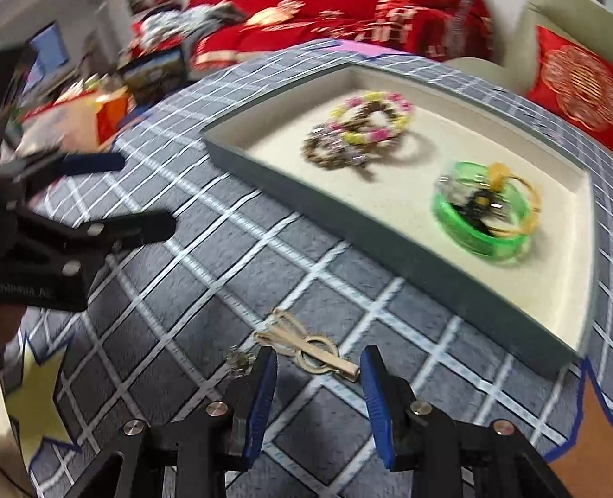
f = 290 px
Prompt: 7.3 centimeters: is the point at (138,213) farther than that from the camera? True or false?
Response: true

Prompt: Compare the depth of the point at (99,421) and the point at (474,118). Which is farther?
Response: the point at (474,118)

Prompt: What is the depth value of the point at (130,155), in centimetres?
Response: approx. 27.9 centimeters

